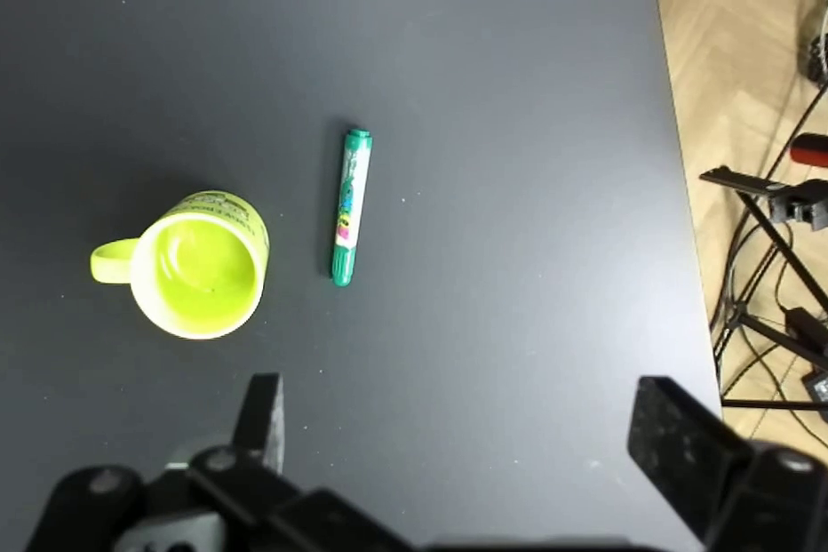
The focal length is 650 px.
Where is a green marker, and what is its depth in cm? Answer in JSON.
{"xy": [356, 145], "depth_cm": 47.3}
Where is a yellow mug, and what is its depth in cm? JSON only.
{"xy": [190, 268], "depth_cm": 51.6}
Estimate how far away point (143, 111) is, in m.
0.479
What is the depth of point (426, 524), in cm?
61.9
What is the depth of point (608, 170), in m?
0.506
